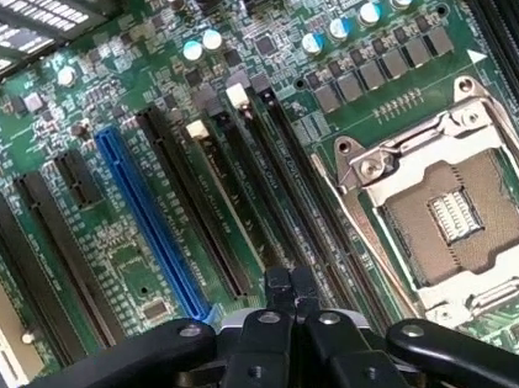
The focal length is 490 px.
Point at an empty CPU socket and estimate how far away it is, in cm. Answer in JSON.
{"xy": [461, 213], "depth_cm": 20.4}
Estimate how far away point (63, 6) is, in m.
0.176
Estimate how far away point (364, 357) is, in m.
0.090
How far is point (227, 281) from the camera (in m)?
0.202
